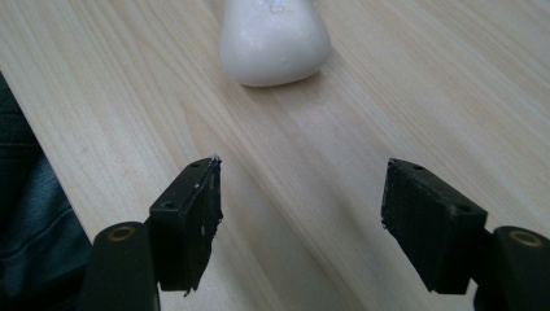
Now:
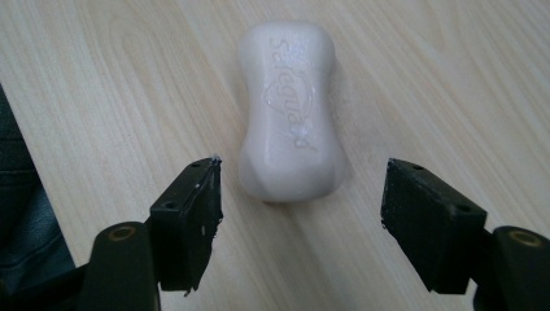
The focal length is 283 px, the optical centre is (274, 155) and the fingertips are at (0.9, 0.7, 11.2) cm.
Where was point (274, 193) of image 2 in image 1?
[257, 67]
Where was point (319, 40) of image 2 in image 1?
out of view
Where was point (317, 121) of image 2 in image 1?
out of view
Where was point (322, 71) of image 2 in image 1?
out of view
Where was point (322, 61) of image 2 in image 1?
out of view
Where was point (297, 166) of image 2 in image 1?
[276, 31]
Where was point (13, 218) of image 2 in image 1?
[10, 197]
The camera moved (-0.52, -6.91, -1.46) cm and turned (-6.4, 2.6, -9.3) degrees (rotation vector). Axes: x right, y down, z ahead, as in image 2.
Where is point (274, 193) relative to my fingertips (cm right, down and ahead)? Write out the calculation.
In image 1: (257, 67)
Lens distortion: small
Corrected for the turn = (257, 67) rotated by (6.4, -2.6, 9.3) degrees = (261, 28)
Disparity in y = 28 - 193 = -165 px
Pixels from centre = 28 - 155 = -127 px
Depth = (focal length * move down - pixels from centre * move ahead) / disparity = (283 * (-6.91) - (-127) * (-1.46)) / (-165) = (-1955.53 - 185.42) / (-165) = -2140.95 / (-165) = 13.0 cm
Right of the camera = (x - centre x) * depth / focal length = (274 - 274) * 13.0 / 283 = 0.0 cm
Down from the camera = (y - centre y) * depth / focal length = (193 - 155) * 13.0 / 283 = 1.7 cm
Offset = (right, down, depth) - fingertips = (0.0, 1.7, 13.0) - (0.9, 0.7, 11.2) = (-0.9, 1.0, 1.8) cm
Is that point where the fingertips would close? maybe
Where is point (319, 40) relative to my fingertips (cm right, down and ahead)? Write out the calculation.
In image 1: out of view, so can't triangulate
Depth by eye: about 13.8 cm
Right of the camera = (x - centre x) * depth / focal length = (319 - 274) * 13.8 / 283 = 2.2 cm
Down from the camera = (y - centre y) * depth / focal length = (40 - 155) * 13.8 / 283 = -5.6 cm
Offset = (right, down, depth) - fingertips = (2.2, -5.6, 13.8) - (0.9, 0.7, 11.2) = (1.3, -6.3, 2.6) cm
Is that point where the fingertips would close? no
